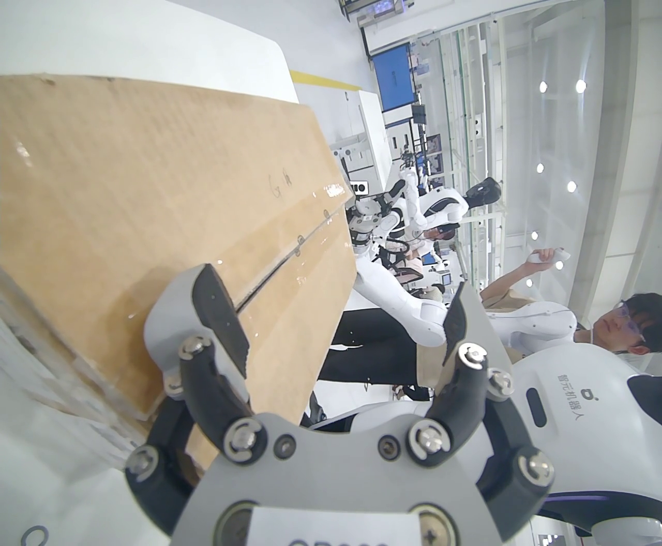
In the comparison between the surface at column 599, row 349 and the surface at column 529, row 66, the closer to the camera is the surface at column 599, row 349.
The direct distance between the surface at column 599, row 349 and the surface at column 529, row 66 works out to 6.65 metres.
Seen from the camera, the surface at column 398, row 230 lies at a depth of 2.12 metres.
